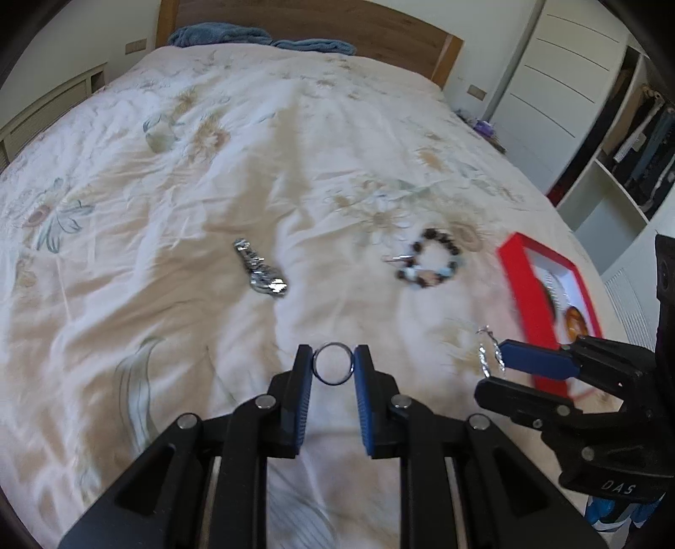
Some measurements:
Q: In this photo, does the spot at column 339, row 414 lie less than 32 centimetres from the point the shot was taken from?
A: yes
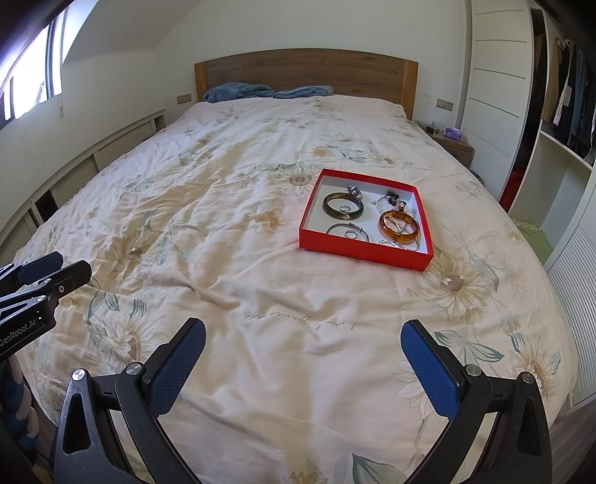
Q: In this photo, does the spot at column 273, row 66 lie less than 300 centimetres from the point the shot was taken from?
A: yes
